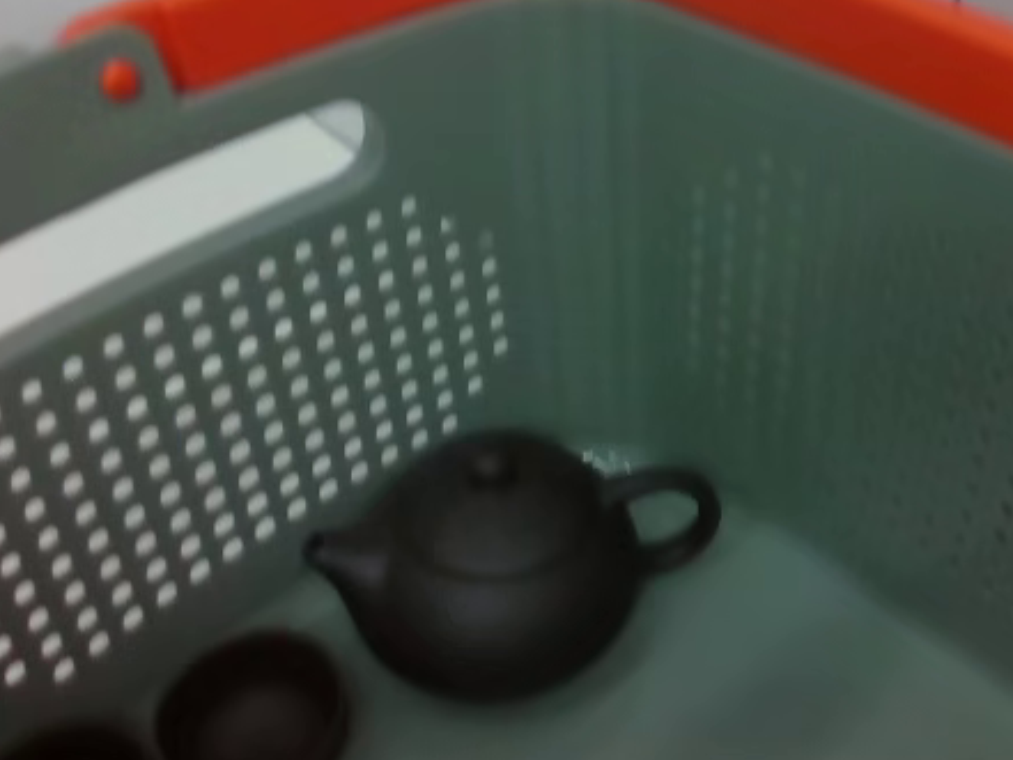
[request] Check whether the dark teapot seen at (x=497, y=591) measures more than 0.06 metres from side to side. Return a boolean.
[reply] True
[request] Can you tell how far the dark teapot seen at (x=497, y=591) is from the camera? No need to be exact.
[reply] That's 37 centimetres.
